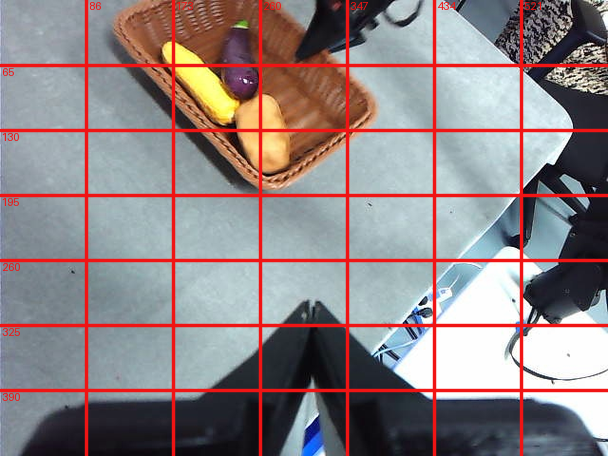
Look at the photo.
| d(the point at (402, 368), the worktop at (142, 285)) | 0.287 meters |
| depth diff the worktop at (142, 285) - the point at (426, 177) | -0.201 meters |
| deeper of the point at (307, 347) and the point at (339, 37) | the point at (339, 37) |
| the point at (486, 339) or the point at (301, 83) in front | the point at (486, 339) |
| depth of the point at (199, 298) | 0.437 meters |
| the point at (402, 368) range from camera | 0.475 meters |
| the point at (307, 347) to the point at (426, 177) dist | 0.555 meters |
